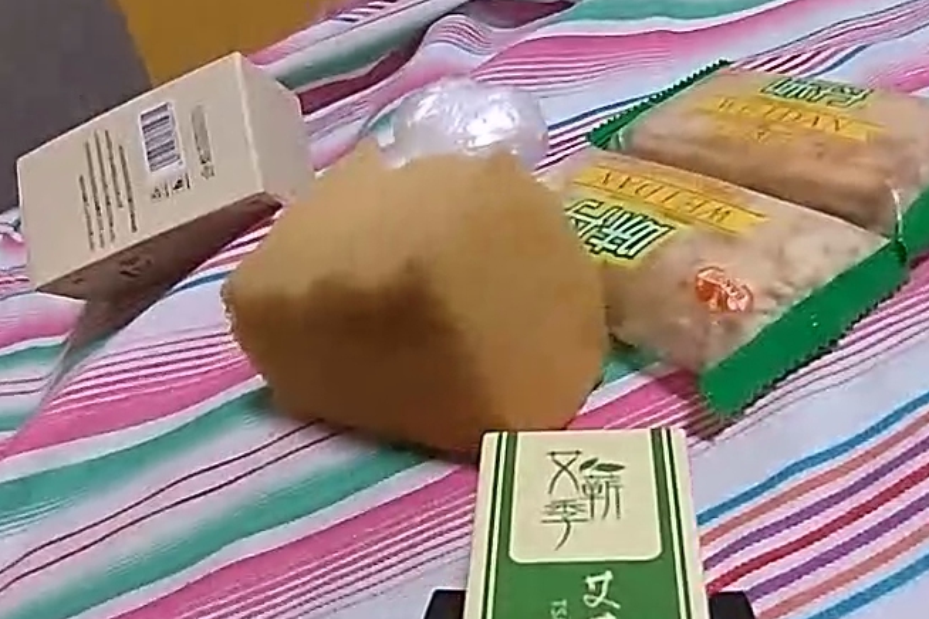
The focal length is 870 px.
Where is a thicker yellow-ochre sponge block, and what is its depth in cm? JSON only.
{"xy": [428, 305], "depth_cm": 15.0}
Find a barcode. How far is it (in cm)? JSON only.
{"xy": [159, 132], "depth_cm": 24.8}
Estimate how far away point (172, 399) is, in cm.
22.5
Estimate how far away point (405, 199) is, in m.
0.166
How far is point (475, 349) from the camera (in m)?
0.157
